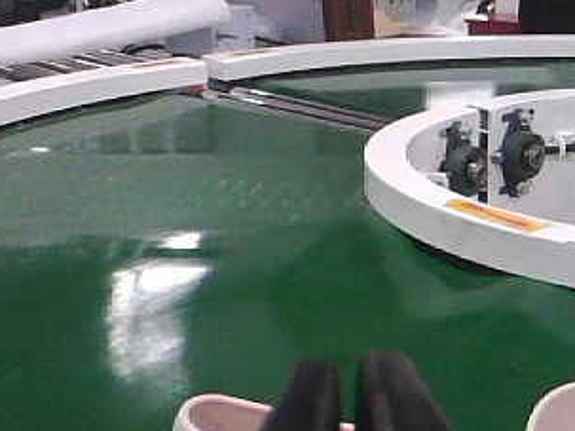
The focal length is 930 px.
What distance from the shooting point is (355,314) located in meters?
0.611

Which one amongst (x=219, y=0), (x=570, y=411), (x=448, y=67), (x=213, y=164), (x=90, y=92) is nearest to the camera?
(x=570, y=411)

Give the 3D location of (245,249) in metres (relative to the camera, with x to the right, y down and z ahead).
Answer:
(-0.033, 0.026, 0.728)

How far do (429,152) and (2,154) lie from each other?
458 mm

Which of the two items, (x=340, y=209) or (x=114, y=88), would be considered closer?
(x=340, y=209)

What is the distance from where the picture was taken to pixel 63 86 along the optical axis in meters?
1.231

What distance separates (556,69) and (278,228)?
91.2cm

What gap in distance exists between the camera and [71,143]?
42.47 inches

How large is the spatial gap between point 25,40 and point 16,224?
0.992 meters

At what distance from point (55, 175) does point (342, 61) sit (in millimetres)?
718

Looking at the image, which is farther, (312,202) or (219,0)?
(219,0)

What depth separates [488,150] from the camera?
1.051 m

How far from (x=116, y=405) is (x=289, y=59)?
1052 mm

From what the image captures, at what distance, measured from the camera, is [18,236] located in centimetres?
76.9

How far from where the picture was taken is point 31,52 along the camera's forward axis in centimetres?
167.9

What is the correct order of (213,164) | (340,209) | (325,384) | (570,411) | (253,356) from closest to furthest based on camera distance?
(325,384)
(570,411)
(253,356)
(340,209)
(213,164)

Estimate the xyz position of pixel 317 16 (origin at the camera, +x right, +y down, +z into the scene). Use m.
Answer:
(0.064, -0.437, 2.038)

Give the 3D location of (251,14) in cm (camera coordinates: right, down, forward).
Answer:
(-7.9, -42.9, 199.2)

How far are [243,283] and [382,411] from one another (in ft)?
1.863

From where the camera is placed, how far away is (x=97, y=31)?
5.718ft

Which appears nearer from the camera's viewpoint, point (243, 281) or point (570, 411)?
point (570, 411)

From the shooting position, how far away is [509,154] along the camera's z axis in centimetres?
106.1

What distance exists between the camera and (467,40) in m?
1.643
